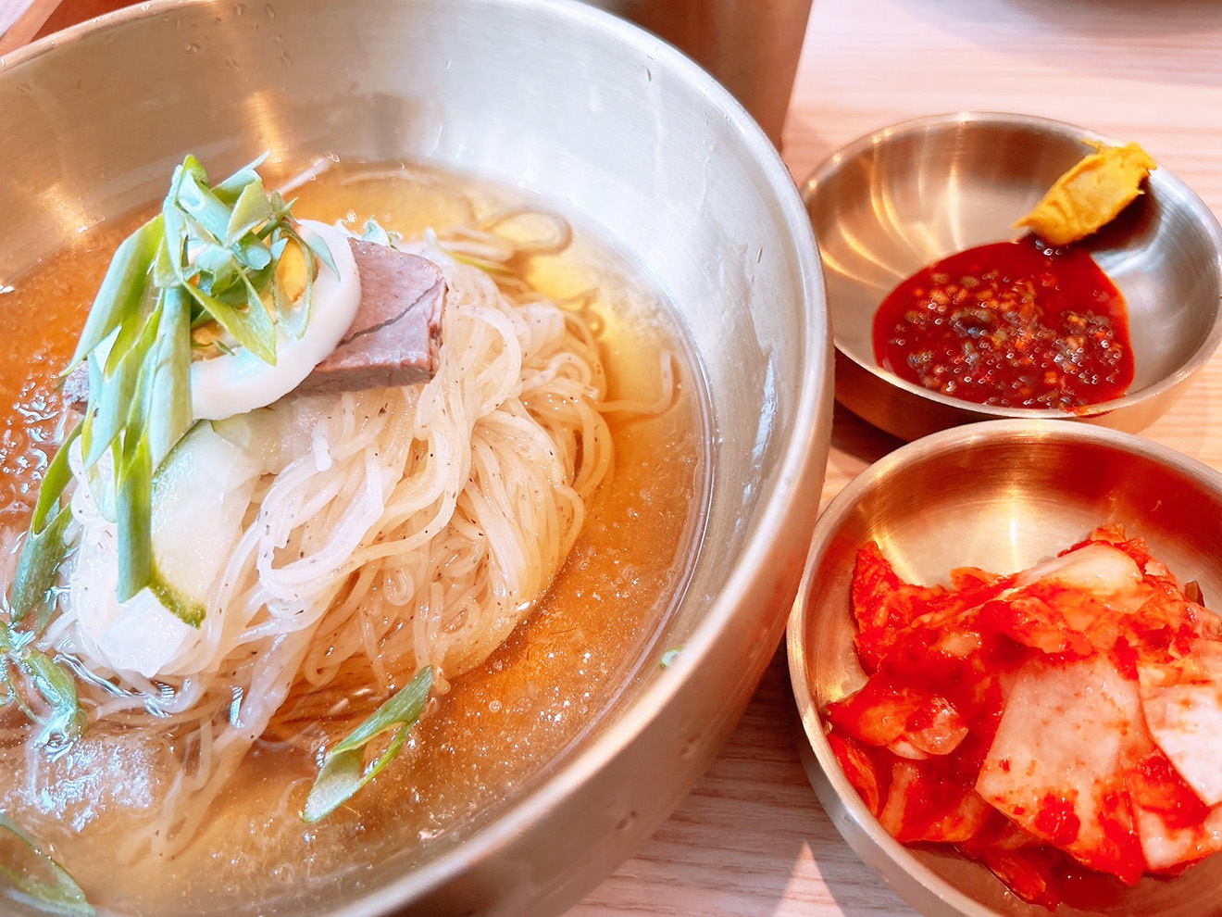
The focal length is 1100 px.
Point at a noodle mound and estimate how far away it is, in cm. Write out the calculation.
Pixel: (365, 542)
Opposite edges: (125, 855), (594, 341)
Size in the image = √((594 − 125)² + (855 − 341)²) = 696 px
Physical size ≈ 13.3 cm
Distance from the camera = focal length × physical size ÷ size in the image = 1100 × 13.3 ÷ 696 = 21.0 cm
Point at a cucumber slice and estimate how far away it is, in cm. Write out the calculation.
Pixel: (197, 516)
Opposite edges: (178, 616), (212, 426)
Size in the image = √((212 − 178)² + (616 − 426)²) = 193 px
Physical size ≈ 3.5 cm
Distance from the camera = focal length × physical size ÷ size in the image = 1100 × 3.5 ÷ 193 = 19.9 cm
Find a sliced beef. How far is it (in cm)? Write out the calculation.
Pixel: (370, 334)
Opposite edges: (69, 404), (443, 301)
Size in the image = √((443 − 69)² + (404 − 301)²) = 388 px
Physical size ≈ 7.1 cm
Distance from the camera = focal length × physical size ÷ size in the image = 1100 × 7.1 ÷ 388 = 20.1 cm
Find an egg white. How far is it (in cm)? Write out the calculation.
Pixel: (291, 355)
Opposite edges: (205, 419), (355, 259)
Size in the image = √((355 − 205)² + (419 − 259)²) = 219 px
Physical size ≈ 3.7 cm
Distance from the camera = focal length × physical size ÷ size in the image = 1100 × 3.7 ÷ 219 = 18.6 cm
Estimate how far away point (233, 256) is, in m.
0.182
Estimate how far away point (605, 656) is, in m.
0.203
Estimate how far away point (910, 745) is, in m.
0.196
